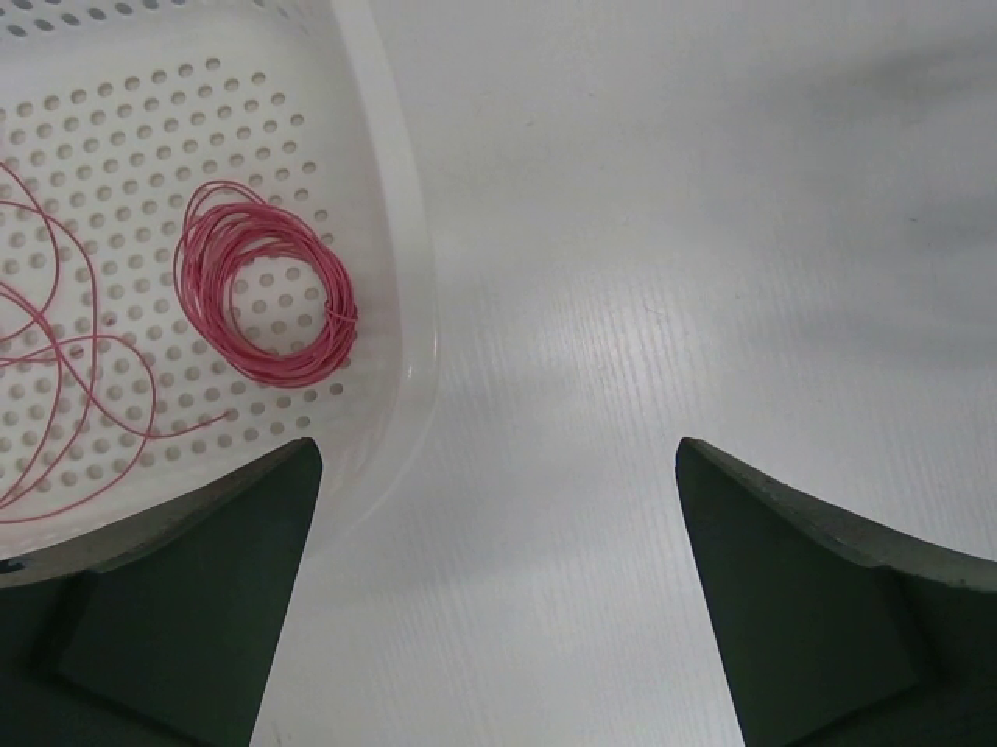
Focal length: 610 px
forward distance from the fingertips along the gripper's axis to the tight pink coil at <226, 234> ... 131 mm
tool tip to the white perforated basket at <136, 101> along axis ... 178 mm
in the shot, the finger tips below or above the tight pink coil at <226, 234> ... below
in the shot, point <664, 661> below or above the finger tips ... below
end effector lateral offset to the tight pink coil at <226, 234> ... left 116 mm
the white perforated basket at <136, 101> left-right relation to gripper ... left
